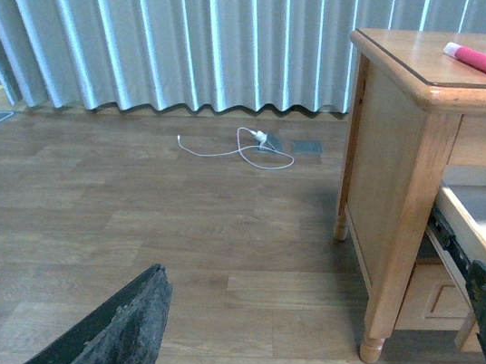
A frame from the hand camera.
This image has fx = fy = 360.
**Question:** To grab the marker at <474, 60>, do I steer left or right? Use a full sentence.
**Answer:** To grasp the marker at <474, 60>, the jaws have to slide right.

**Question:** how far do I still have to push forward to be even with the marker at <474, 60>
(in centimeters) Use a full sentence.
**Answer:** Measured along the approach axis, the fingertips are short of the marker at <474, 60> by 37.5 cm.

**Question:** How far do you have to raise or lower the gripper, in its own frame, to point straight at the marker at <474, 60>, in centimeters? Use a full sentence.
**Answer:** The tool-frame vertical offset from the gripper line to the marker at <474, 60> comes out to 0.7 cm up.

